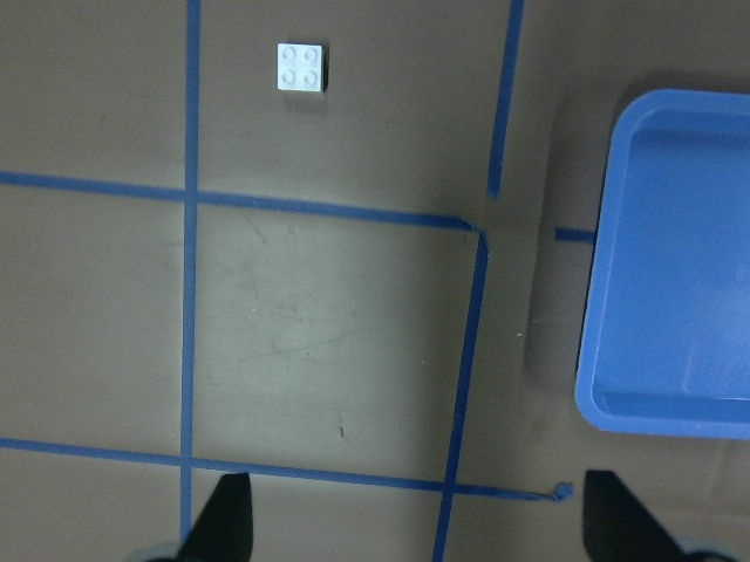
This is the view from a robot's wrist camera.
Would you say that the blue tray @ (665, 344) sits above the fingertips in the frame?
yes
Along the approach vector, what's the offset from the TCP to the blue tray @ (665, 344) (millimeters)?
305
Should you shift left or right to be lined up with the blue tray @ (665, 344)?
right
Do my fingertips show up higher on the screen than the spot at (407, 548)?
yes
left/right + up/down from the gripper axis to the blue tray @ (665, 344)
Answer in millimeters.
right by 231, down by 30
